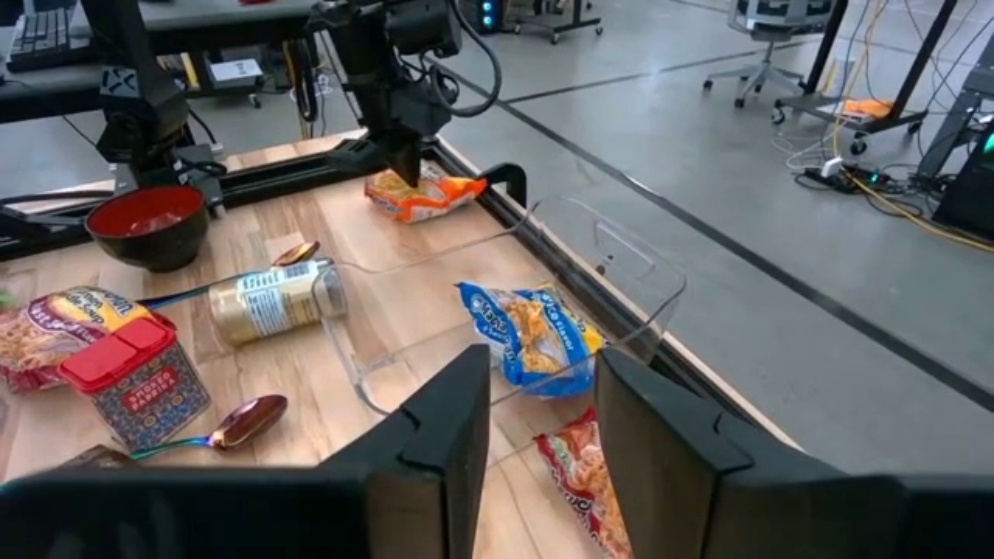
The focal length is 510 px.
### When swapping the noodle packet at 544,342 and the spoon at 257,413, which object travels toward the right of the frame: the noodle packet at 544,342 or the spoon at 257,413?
The spoon.

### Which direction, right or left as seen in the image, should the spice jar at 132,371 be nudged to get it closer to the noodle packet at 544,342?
Right.

